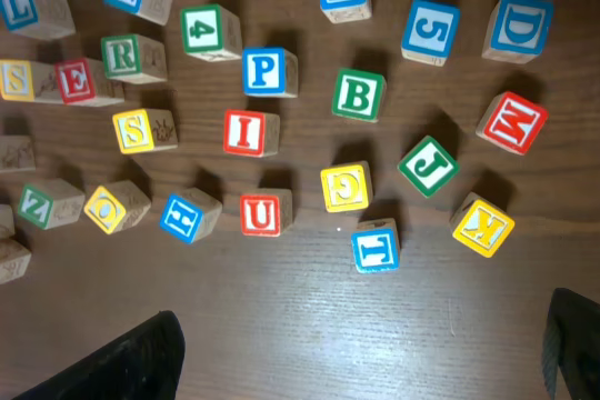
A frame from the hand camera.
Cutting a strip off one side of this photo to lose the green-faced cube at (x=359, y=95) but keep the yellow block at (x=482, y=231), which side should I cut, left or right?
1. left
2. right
1.
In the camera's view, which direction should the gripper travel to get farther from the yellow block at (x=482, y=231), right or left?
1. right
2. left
2.
